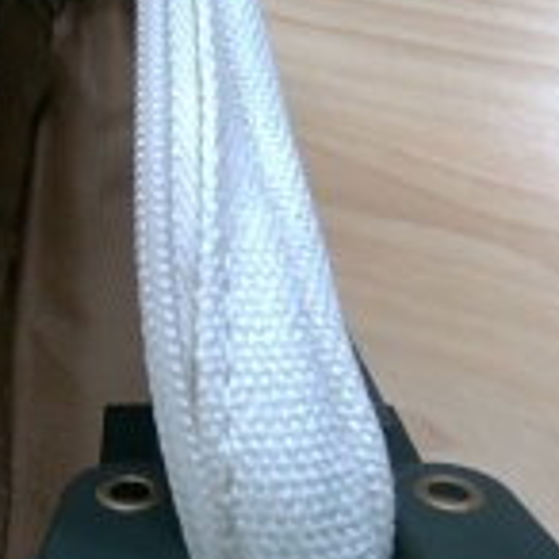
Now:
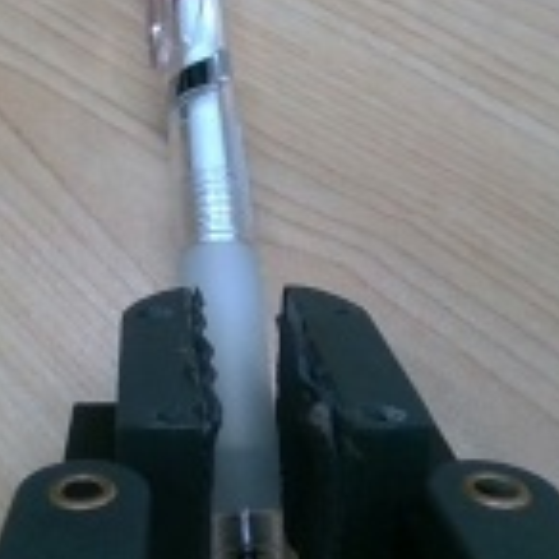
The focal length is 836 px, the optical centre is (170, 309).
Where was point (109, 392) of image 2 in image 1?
on the gripper
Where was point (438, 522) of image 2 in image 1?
on the gripper
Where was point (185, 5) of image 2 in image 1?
out of view
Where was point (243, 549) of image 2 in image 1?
out of view
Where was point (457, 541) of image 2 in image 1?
on the gripper
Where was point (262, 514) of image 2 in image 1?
out of view
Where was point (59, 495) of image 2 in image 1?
on the gripper
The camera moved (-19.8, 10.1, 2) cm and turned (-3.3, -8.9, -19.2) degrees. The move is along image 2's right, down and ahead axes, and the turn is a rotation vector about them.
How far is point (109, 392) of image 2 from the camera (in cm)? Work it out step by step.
Match in image 1: it moves with the camera, so can't triangulate
Depth by eye ≈ 11.8 cm
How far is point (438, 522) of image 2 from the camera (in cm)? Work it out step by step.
Match in image 1: it moves with the camera, so can't triangulate
Depth by eye ≈ 6.6 cm
